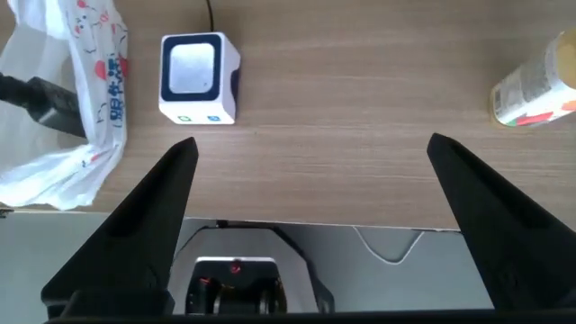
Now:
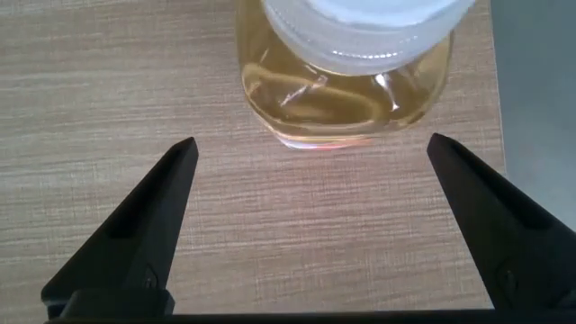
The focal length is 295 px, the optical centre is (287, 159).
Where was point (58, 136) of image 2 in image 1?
[355, 109]
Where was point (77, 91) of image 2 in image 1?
[368, 86]
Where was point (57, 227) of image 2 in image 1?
[350, 159]
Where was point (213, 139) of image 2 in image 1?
[449, 118]
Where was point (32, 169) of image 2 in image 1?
[338, 126]
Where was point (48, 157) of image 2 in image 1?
[348, 120]
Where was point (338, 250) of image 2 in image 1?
[526, 189]
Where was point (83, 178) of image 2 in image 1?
[368, 133]
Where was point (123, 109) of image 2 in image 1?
[395, 98]
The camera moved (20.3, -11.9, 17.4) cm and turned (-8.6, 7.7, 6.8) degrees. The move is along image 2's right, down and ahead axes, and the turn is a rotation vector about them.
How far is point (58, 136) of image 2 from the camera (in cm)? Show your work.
Match in image 1: (355, 109)
Lens distortion: small
Without the rotation = (355, 109) rotated by (8.6, -7.7, -6.8) degrees = (307, 58)
Parallax in x = 307 - 58 = 249 px
Pixels from centre = 307 - 287 = 20 px
Depth = (focal length * move right - pixels from centre * move ahead) / parallax = (295 * 20.3 - 20 * 17.4) / 249 = (5988.5 - 348) / 249 = 5640.5 / 249 = 22.7 cm
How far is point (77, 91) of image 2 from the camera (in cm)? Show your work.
Match in image 1: (368, 86)
Lens distortion: small
Without the rotation = (368, 86) rotated by (8.6, -7.7, -6.8) degrees = (318, 32)
Parallax in x = 318 - 77 = 241 px
Pixels from centre = 318 - 287 = 31 px
Depth = (focal length * move right - pixels from centre * move ahead) / parallax = (295 * 20.3 - 31 * 17.4) / 241 = (5988.5 - 539.4) / 241 = 5449.1 / 241 = 22.6 cm
